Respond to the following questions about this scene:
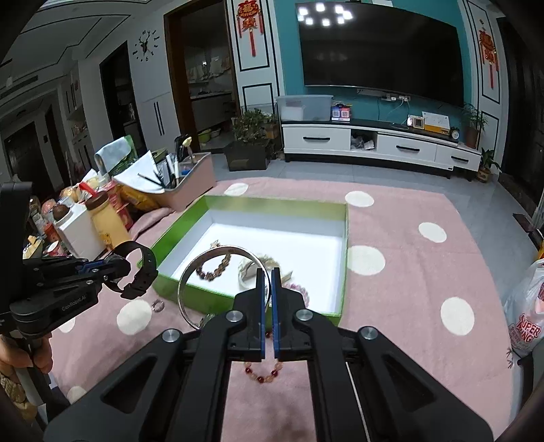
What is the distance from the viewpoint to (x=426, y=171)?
4.970ft

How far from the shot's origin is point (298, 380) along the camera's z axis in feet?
0.597

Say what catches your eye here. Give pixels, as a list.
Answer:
- silver bangle [204, 269]
- small ring [157, 304]

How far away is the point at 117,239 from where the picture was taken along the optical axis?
0.388 metres

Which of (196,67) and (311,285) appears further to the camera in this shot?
(196,67)

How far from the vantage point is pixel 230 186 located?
0.584 m

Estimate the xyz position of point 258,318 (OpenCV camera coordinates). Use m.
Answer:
(-0.005, 0.041, 0.082)

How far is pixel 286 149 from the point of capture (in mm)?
1842

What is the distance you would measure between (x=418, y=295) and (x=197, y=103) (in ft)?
10.914

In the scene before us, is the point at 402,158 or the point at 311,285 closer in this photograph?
the point at 311,285

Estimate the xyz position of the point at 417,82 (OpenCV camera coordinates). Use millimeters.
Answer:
(1373, -1284, 1238)

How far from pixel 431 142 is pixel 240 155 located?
5.760 ft

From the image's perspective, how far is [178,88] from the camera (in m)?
2.095

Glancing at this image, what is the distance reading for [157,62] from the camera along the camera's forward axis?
6.014 ft

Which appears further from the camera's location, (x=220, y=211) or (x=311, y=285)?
(x=220, y=211)

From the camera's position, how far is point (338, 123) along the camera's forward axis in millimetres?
1563

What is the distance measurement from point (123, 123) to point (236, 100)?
8.642 feet

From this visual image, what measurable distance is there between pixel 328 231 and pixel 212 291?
0.768 ft
